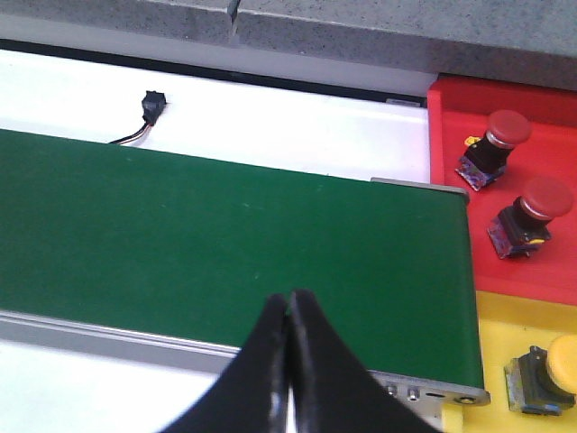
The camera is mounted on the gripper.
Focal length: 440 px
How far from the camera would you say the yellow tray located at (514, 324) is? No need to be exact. 36 centimeters
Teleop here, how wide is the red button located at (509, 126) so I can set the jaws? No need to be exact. 4 centimeters
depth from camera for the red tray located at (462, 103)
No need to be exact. 49 centimeters
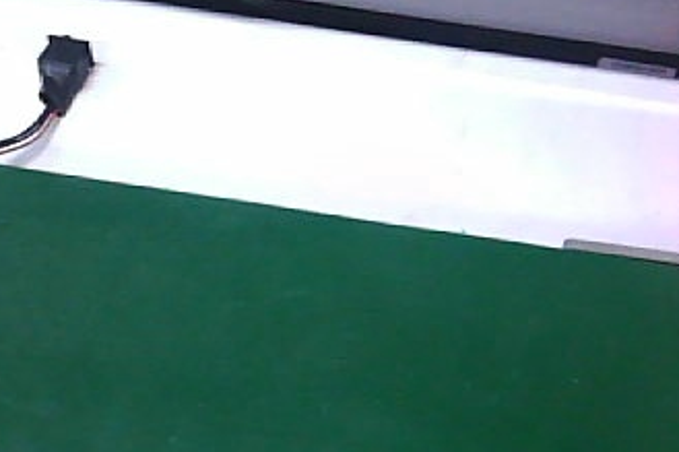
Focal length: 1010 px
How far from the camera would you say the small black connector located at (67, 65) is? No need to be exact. 48 centimeters
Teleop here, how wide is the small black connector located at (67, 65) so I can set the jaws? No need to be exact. 2 centimeters
